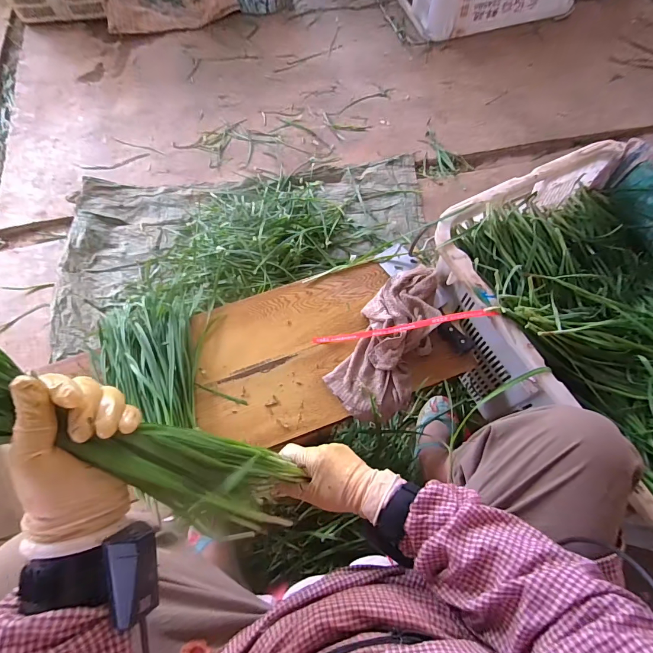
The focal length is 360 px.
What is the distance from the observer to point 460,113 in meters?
1.40

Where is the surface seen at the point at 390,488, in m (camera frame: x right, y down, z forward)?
(0.075, 0.189, 0.405)

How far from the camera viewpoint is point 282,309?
2.408ft

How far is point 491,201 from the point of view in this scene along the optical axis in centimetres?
69.9

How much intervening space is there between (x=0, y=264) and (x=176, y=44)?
42.44 inches

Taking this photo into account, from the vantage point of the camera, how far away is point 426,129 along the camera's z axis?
1.34m

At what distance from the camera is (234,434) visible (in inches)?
25.14

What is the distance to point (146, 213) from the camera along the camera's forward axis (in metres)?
1.16

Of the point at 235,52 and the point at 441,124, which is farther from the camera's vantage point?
the point at 235,52

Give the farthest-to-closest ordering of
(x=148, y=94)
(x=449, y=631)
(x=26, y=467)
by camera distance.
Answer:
(x=148, y=94) → (x=449, y=631) → (x=26, y=467)

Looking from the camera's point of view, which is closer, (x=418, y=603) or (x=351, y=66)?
(x=418, y=603)

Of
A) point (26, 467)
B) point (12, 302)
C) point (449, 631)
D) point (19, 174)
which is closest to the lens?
point (26, 467)

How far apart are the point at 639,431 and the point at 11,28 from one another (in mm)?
2503

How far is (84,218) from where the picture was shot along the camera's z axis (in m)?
1.13

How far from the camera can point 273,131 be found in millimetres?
1332

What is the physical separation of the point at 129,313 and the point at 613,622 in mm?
818

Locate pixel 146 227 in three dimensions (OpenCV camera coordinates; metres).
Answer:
(-0.543, -0.293, 1.137)

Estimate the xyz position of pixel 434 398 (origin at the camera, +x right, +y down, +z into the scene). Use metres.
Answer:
(0.266, 0.181, 0.871)

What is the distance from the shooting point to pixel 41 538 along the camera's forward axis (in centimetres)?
26.0

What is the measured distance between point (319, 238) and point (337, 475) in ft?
2.56

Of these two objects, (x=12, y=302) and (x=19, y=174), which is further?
(x=19, y=174)

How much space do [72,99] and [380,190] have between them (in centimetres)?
118.6

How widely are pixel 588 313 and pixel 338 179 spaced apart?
2.792 feet
